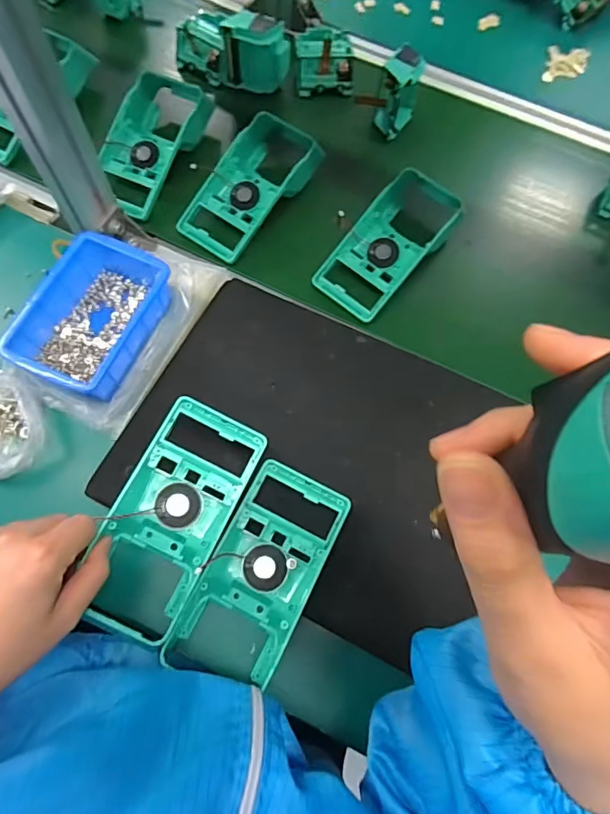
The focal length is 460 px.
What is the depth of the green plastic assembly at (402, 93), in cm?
58.2
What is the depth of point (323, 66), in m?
0.59
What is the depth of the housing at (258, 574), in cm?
36.6
